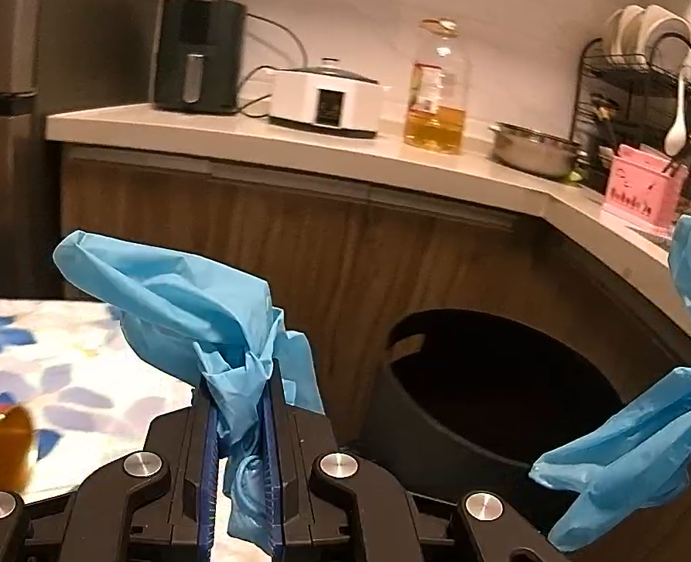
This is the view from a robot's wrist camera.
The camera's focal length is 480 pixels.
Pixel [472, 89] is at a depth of 1.29 m.
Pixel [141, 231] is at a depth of 0.86 m.
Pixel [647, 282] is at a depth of 0.50 m.
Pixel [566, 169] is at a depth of 1.15 m.
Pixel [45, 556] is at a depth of 0.06 m.
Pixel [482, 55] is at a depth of 1.26 m.
